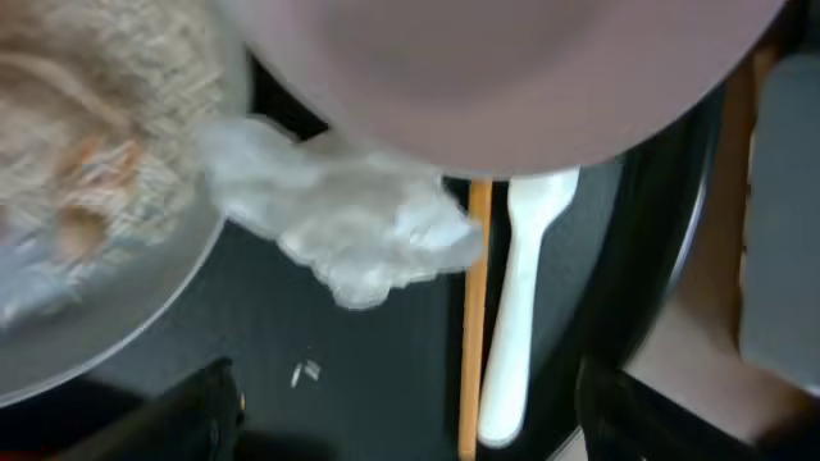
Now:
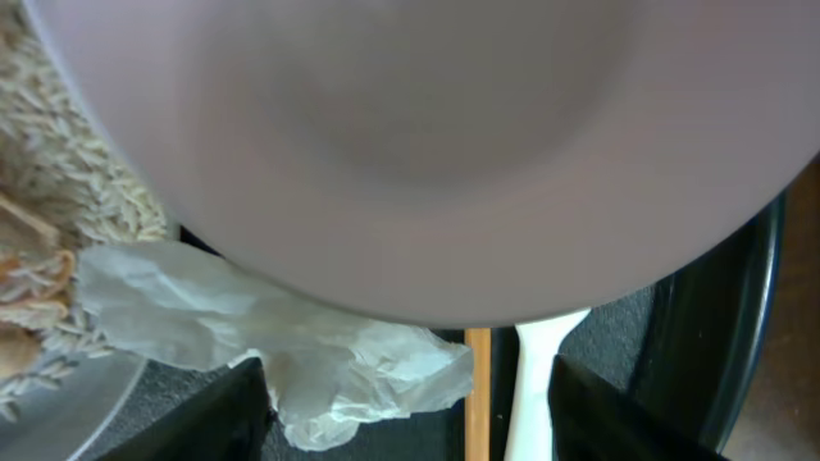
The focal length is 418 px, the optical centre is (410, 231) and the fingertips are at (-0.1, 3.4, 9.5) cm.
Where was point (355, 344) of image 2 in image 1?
[395, 219]
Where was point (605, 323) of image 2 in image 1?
[578, 218]
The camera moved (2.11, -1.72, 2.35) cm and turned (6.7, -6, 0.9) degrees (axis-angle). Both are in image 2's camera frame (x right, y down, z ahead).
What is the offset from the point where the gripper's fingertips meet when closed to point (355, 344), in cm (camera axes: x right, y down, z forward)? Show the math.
In image 1: (395, 219)
Lens distortion: small
Without the rotation = (395, 219) rotated by (-6.7, 6, -0.9) degrees = (439, 268)
Parallax in x = 439 - 355 = 84 px
Pixels from centre = 439 - 410 = 29 px
Depth = (focal length * move right - pixels from centre * move ahead) / parallax = (418 * 2.11 - 29 * 2.35) / 84 = (881.98 - 68.15) / 84 = 813.83 / 84 = 9.7 cm
Right of the camera = (x - centre x) * depth / focal length = (355 - 410) * 9.7 / 418 = -1.3 cm
Down from the camera = (y - centre y) * depth / focal length = (344 - 231) * 9.7 / 418 = 2.6 cm
From the fingertips = (right, down, depth) - fingertips = (-1.3, 2.6, 9.7) - (-0.1, 3.4, 9.5) = (-1.2, -0.8, 0.2) cm
Would closing now pinch that exact spot? yes
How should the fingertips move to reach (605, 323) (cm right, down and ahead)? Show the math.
In image 1: (578, 218)
Lens distortion: small
Without the rotation = (578, 218) rotated by (-6.7, 6, -0.9) degrees = (632, 264)
Parallax in y = 264 - 323 = -59 px
Pixels from centre = 264 - 231 = 33 px
Depth = (focal length * move down - pixels from centre * move ahead) / parallax = (418 * (-1.72) - 33 * 2.35) / (-59) = (-718.96 - 77.55) / (-59) = -796.51 / (-59) = 13.5 cm
Right of the camera = (x - centre x) * depth / focal length = (605 - 410) * 13.5 / 418 = 6.3 cm
Down from the camera = (y - centre y) * depth / focal length = (323 - 231) * 13.5 / 418 = 3.0 cm
From the fingertips = (right, down, depth) - fingertips = (6.3, 3.0, 13.5) - (-0.1, 3.4, 9.5) = (6.4, -0.4, 4.0) cm
Would closing now pinch that exact spot? no
